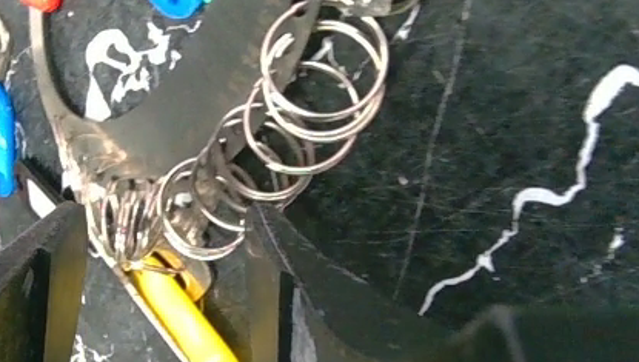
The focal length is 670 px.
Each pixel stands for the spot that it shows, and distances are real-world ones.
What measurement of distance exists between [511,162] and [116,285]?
13.9cm

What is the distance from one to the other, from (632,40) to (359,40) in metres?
0.045

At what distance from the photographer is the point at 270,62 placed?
136mm

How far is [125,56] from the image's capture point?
17.1 centimetres

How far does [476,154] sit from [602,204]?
2.1 centimetres

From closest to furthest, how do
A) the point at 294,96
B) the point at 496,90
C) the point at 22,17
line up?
the point at 496,90
the point at 294,96
the point at 22,17

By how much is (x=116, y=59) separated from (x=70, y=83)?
0.026m

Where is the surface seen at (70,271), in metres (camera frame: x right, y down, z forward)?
(-0.049, 0.018, 0.126)

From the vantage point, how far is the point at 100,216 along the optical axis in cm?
18.6

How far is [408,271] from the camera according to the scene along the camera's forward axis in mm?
142

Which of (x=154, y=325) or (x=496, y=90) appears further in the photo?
(x=154, y=325)

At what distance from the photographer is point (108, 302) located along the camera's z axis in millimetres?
218

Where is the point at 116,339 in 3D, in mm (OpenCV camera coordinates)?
(-70, 54, 224)

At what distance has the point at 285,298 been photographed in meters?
0.093

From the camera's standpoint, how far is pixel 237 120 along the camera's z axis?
147mm

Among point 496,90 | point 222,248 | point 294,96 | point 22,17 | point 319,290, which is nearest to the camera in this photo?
point 319,290

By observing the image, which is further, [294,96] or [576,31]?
[294,96]

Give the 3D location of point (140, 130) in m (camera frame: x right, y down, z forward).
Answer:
(-0.048, -0.013, 0.172)

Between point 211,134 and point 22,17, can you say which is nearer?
point 211,134

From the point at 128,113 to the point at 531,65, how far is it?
0.340 ft

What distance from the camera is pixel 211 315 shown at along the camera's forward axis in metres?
0.186

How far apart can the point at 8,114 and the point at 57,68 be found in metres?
0.037

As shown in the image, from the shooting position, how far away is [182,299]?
0.605 ft
